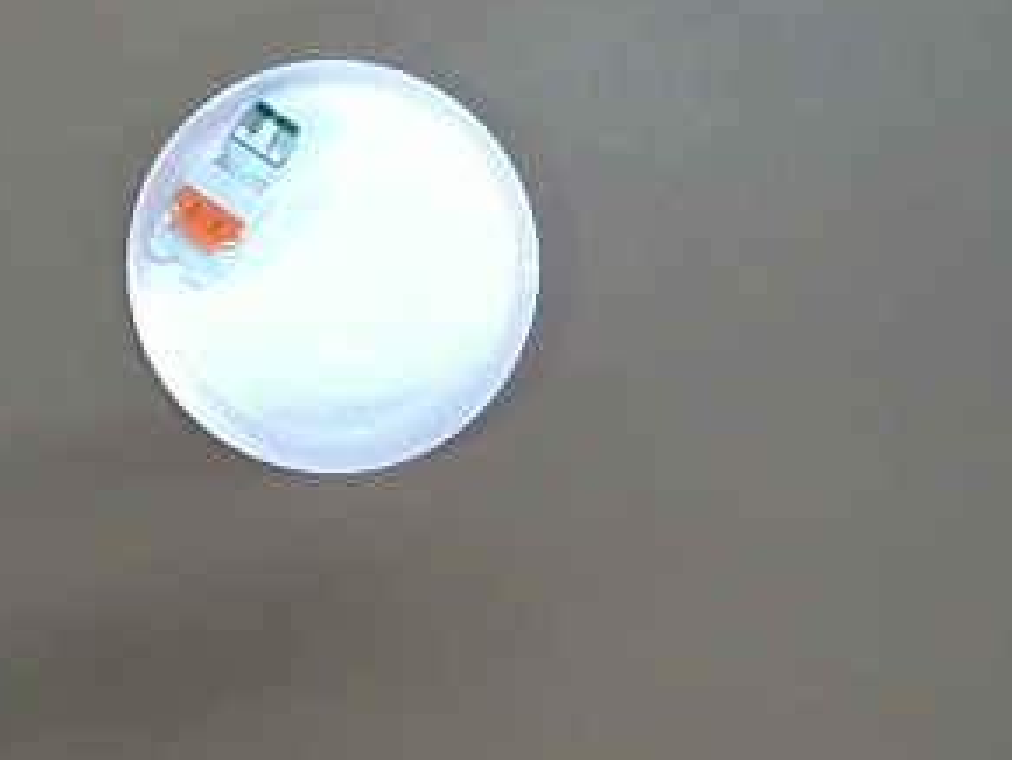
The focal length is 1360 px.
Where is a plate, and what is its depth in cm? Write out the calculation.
Location: (362, 327)
Edge pixels: (127, 266), (537, 266)
Size in pixels = 537 − 127 = 410 px
Actual size ≈ 18.5 cm
Depth = focal length × actual size / size in pixels = 1360 × 18.5 / 410 = 61.4 cm
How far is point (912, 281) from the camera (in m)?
0.620
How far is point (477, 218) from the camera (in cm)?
61.8
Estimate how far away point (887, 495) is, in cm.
63.2
